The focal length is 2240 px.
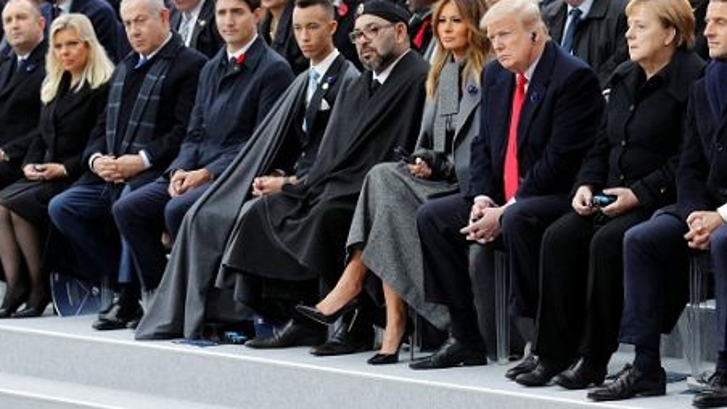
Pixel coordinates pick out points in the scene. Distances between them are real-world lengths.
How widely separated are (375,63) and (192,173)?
124 centimetres

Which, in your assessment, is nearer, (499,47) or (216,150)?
(499,47)

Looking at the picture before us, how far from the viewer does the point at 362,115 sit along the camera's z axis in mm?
10777

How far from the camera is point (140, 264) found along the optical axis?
37.9ft

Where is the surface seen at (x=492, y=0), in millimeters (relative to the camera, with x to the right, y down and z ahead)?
(630, -990, 10934)

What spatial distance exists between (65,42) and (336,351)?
2754 mm

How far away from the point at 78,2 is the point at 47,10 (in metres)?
0.30

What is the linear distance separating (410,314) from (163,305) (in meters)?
1.48

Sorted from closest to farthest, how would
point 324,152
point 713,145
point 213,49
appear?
point 713,145 < point 324,152 < point 213,49

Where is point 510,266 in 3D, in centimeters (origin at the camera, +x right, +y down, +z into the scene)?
(64, 27, 975)

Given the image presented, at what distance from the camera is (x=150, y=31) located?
39.1ft

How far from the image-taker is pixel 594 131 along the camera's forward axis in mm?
9807

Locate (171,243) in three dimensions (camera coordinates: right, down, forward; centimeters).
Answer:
(-99, 20, 1156)

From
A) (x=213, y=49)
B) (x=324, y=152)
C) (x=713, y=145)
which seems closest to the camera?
(x=713, y=145)

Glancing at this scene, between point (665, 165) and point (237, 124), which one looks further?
point (237, 124)

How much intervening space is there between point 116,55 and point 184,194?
2.27m

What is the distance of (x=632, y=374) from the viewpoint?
9.06m

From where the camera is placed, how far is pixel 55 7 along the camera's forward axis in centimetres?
1370

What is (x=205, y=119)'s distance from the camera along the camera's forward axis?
460 inches

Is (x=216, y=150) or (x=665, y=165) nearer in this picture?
(x=665, y=165)

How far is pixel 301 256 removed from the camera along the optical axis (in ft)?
34.8

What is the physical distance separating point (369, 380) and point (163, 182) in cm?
237

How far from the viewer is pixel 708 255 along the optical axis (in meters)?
9.24
